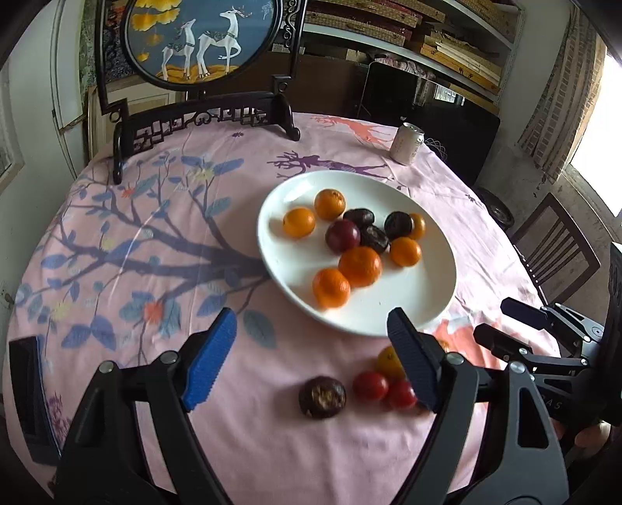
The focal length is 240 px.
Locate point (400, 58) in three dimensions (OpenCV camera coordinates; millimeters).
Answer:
(488, -1031, 941)

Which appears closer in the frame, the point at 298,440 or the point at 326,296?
the point at 298,440

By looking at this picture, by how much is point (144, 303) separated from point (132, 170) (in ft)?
0.94

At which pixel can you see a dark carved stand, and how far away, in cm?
(202,117), 39.9 cm

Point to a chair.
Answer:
[556,249]

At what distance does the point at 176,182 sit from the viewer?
1.064 feet

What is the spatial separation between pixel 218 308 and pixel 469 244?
397 millimetres

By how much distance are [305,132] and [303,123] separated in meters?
0.06

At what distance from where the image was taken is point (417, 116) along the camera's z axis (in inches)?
41.04

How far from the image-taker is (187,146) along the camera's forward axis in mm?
392

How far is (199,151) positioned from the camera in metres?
0.39

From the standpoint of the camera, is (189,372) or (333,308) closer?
(189,372)

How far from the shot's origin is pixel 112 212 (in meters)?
0.27

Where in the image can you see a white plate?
[435,288]

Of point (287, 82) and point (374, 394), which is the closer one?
point (374, 394)

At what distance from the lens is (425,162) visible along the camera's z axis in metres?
0.54

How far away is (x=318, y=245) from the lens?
11.22 inches

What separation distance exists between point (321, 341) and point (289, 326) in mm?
34

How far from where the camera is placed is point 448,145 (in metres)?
1.16

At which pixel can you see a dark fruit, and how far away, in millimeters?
[322, 396], 164 millimeters

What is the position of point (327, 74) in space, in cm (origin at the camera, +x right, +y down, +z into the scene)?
(7.9, -82.0, 92.1)

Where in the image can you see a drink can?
(406, 144)
